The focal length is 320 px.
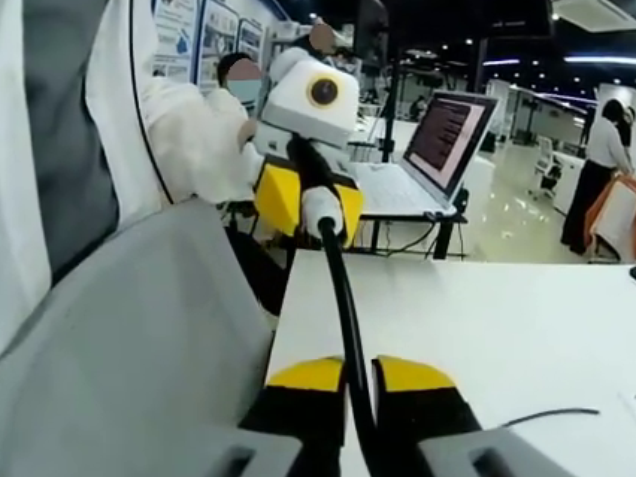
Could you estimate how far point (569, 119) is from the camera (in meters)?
3.811

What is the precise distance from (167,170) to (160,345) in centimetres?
18.9

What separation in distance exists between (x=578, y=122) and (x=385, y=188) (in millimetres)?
5581

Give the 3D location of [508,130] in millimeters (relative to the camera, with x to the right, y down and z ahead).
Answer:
(3204, -1836, 4399)

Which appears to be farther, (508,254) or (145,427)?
(508,254)

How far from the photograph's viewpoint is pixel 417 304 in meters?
0.554

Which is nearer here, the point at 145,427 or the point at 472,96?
the point at 145,427

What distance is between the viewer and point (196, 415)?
291mm

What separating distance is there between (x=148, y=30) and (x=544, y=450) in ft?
2.359

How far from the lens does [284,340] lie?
0.467 meters

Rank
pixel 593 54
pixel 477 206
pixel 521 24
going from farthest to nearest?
pixel 593 54 → pixel 477 206 → pixel 521 24

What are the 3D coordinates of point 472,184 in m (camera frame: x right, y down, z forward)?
(1.048, -0.367, 1.932)

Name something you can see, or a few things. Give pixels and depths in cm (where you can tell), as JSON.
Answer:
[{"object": "cable", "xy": [339, 291]}, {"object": "gland", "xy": [323, 215], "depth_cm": 17.3}]

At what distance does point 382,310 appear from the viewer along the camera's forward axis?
21.25 inches

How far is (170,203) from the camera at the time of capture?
0.341 m

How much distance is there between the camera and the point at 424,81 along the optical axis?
399.0cm

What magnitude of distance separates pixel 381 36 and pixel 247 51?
7.807 feet

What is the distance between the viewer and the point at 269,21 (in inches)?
137.06
